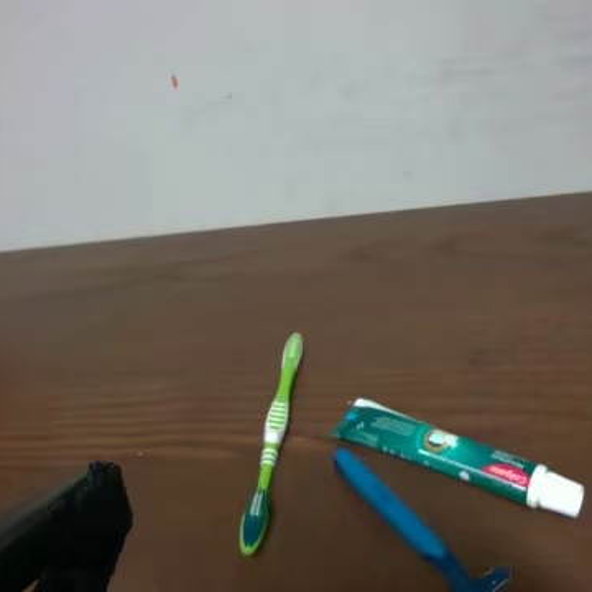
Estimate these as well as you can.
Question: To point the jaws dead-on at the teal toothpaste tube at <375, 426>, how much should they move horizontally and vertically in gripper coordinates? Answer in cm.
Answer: You'd move 0.5 centimetres right and 13.6 centimetres down.

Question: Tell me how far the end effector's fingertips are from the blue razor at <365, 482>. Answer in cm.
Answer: It measures 19.6 centimetres.

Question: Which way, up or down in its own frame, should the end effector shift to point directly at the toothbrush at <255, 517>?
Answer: It's down in the gripper's frame.

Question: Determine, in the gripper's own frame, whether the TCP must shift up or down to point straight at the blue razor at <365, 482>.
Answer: You'd move down.

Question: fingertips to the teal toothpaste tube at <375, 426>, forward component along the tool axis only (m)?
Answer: 0.179 metres or so.

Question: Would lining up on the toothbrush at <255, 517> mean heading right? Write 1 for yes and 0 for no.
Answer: 0

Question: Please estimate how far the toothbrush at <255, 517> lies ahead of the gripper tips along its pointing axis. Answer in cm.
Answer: Still 12.6 centimetres.

